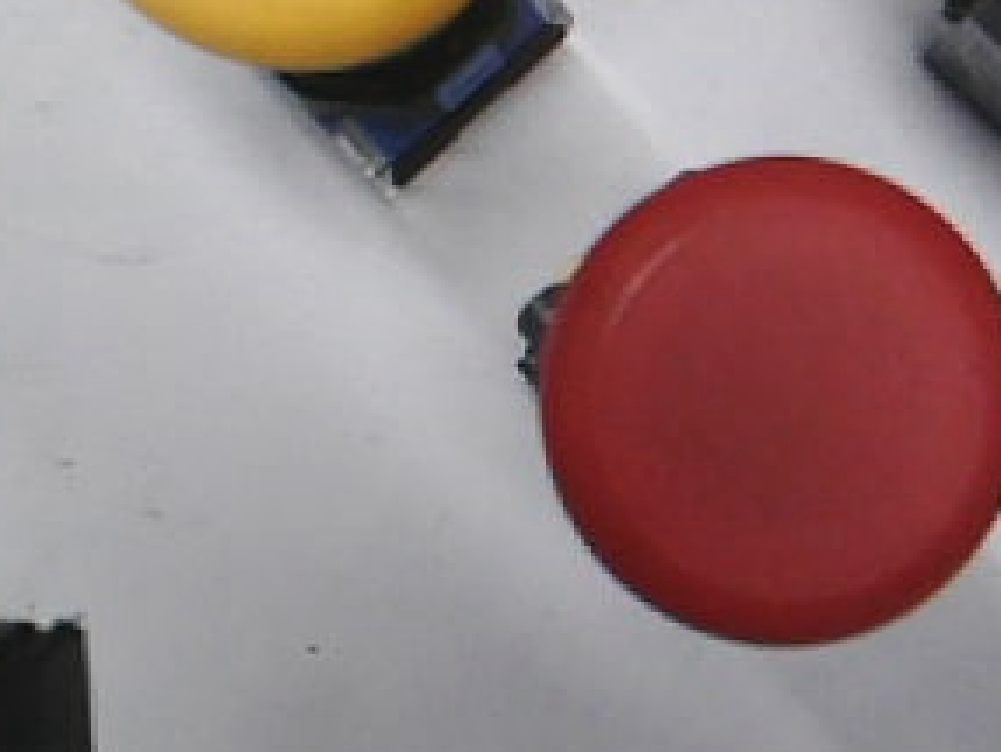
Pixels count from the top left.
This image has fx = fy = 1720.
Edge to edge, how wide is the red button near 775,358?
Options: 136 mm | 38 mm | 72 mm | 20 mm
38 mm
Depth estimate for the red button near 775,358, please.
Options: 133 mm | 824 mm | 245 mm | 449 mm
133 mm
